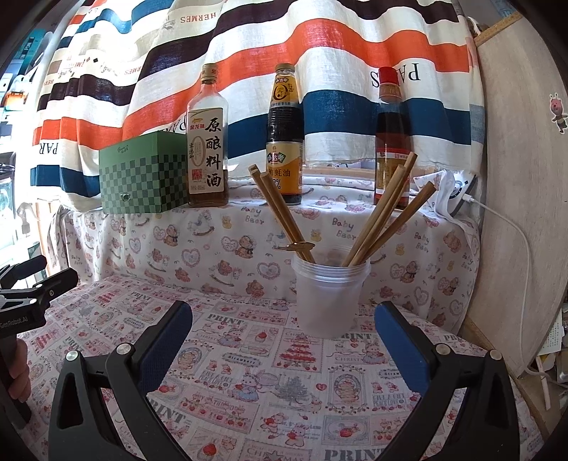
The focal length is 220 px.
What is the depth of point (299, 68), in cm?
27.5
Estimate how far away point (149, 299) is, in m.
0.316
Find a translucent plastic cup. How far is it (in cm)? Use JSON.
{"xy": [328, 290], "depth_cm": 22.9}
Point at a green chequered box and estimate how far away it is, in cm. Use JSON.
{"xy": [142, 172], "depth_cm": 28.9}
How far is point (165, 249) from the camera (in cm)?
34.3
